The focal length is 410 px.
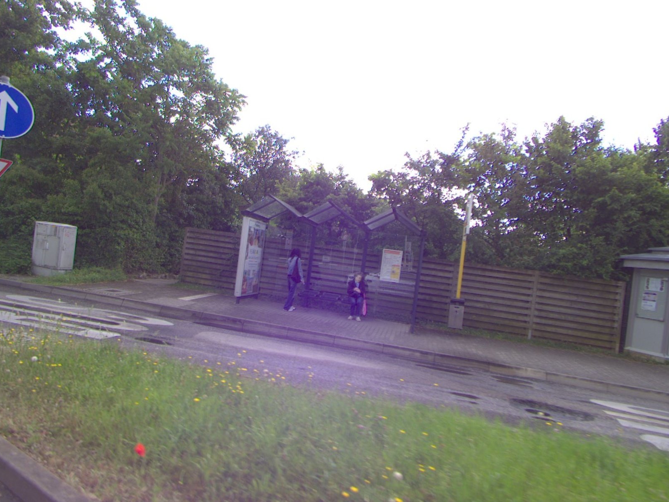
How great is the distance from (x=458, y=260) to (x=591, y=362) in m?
3.89

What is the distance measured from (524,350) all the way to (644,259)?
396 centimetres

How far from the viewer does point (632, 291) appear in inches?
425

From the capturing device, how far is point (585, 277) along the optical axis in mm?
10894

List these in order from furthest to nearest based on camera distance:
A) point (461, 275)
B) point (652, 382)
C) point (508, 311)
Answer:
point (508, 311) → point (461, 275) → point (652, 382)

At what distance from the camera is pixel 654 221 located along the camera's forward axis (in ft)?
35.6

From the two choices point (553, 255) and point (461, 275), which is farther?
point (553, 255)

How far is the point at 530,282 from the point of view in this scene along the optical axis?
36.8 ft

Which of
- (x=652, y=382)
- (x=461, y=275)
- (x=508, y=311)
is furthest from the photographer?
(x=508, y=311)

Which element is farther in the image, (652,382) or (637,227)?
(637,227)

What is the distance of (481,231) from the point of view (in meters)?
11.2

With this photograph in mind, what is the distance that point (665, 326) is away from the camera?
10.1 metres

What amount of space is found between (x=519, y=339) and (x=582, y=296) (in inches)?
77.6

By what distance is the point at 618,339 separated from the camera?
35.1ft

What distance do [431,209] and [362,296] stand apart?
9.54ft

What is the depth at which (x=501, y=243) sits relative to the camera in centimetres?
1192

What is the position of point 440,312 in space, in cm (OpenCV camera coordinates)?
(296, 165, 1155)

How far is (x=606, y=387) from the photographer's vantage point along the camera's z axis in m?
7.41

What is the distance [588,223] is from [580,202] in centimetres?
149

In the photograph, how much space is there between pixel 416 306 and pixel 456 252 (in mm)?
2317

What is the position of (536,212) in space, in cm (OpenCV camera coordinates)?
(660, -121, 1372)

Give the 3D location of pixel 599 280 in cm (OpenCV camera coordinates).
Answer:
(688, 75, 1088)

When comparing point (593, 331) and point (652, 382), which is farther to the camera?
point (593, 331)
